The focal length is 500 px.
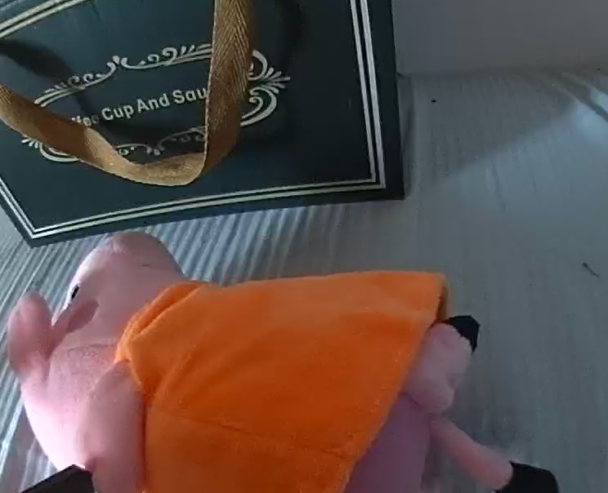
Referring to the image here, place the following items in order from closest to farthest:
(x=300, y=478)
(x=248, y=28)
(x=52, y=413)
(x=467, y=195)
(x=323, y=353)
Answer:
(x=300, y=478) < (x=323, y=353) < (x=52, y=413) < (x=248, y=28) < (x=467, y=195)

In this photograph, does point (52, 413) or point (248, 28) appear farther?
point (248, 28)

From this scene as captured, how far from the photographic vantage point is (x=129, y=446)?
0.137 meters

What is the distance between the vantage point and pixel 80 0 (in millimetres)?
213

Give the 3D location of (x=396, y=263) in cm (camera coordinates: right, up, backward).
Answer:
(4.9, -0.8, -26.4)

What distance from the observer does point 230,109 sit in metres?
0.239

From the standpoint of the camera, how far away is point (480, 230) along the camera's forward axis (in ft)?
0.885

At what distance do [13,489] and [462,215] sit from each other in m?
0.290

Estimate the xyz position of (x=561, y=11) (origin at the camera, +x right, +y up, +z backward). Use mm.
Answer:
(214, 220, -368)

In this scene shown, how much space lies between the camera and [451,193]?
296mm

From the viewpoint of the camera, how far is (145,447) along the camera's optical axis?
0.136m

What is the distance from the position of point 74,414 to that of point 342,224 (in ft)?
0.602

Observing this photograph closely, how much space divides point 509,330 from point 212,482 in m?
0.158

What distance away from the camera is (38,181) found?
30.1 cm

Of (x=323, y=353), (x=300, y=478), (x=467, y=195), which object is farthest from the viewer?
(x=467, y=195)

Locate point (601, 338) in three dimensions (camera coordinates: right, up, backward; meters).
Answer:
(0.141, -0.038, -0.207)

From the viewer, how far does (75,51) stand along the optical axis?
234mm

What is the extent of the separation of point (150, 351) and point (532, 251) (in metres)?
0.201

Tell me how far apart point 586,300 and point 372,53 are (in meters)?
0.161

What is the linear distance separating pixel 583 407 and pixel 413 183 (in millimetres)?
170

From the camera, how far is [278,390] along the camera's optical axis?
129 millimetres

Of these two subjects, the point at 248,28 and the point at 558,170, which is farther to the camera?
the point at 558,170

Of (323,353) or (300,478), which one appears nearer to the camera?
(300,478)
